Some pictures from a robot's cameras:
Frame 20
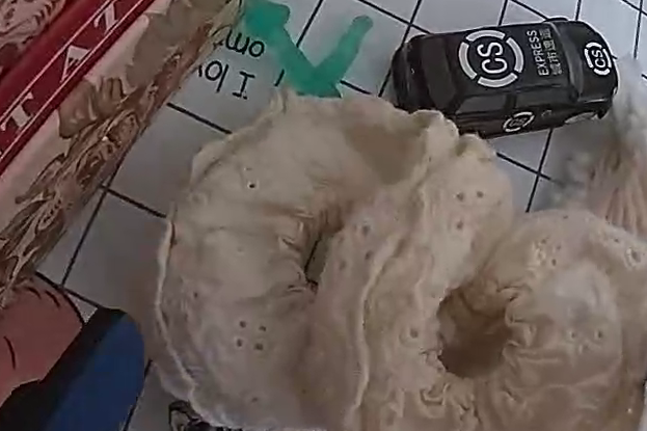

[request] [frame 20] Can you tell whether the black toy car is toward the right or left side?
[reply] right
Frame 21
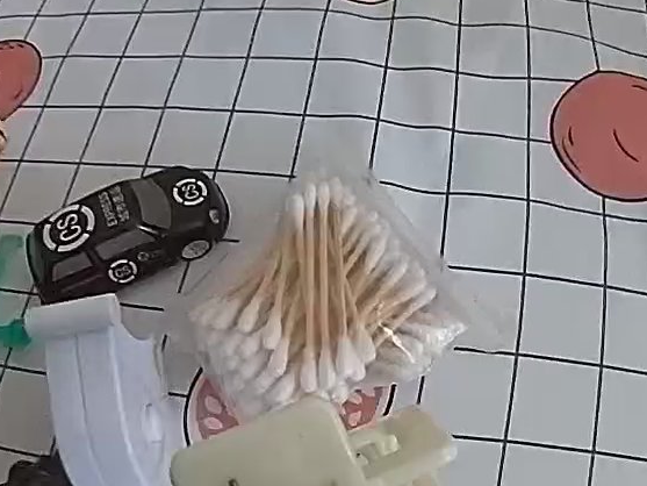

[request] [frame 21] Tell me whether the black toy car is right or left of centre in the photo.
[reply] left
